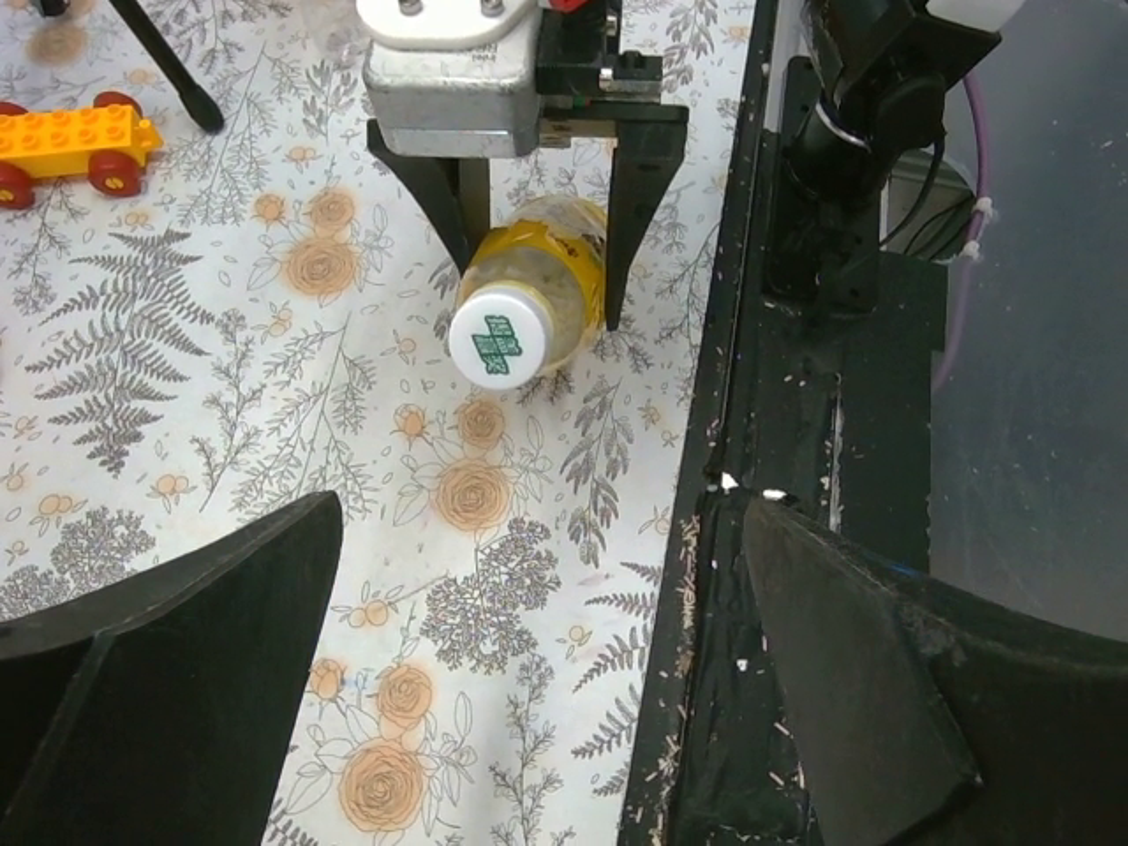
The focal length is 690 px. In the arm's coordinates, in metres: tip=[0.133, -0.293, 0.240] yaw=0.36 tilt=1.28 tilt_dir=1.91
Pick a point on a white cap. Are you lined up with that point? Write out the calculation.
White cap: pixel (499, 339)
Going straight down, the gripper lands at: (524, 631)
Error right in the picture ~ -0.012 m
Error up in the picture ~ 0.062 m
Picture right, in the arm's axes = (cos(yaw), sin(yaw)) = (cos(0.36), sin(0.36)) = (0.936, 0.352)
Picture up, in the arm's axes = (-sin(yaw), cos(yaw)) = (-0.352, 0.936)
Move = error right * picture right + error up * picture up = -0.012 * (0.936, 0.352) + 0.062 * (-0.352, 0.936) = (-0.033, 0.054) m
Goal = tip + move = (0.133, -0.293) + (-0.033, 0.054) = (0.100, -0.239) m
Distance to move = sqrt((-0.033)**2 + 0.054**2) = 0.063 m
Lined up (within 0.02 m)? 0.063 >= 0.02, so no
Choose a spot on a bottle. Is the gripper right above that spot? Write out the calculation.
Bottle: pixel (531, 291)
Going straight down, the gripper lands at: (524, 631)
Error right in the picture ~ -0.003 m
Error up in the picture ~ 0.075 m
Picture right, in the arm's axes = (cos(yaw), sin(yaw)) = (cos(0.36), sin(0.36)) = (0.936, 0.352)
Picture up, in the arm's axes = (-sin(yaw), cos(yaw)) = (-0.352, 0.936)
Move = error right * picture right + error up * picture up = -0.003 * (0.936, 0.352) + 0.075 * (-0.352, 0.936) = (-0.029, 0.069) m
Goal = tip + move = (0.133, -0.293) + (-0.029, 0.069) = (0.104, -0.224) m
Distance to move = sqrt((-0.029)**2 + 0.069**2) = 0.075 m
Lined up (within 0.02 m)? 0.075 >= 0.02, so no
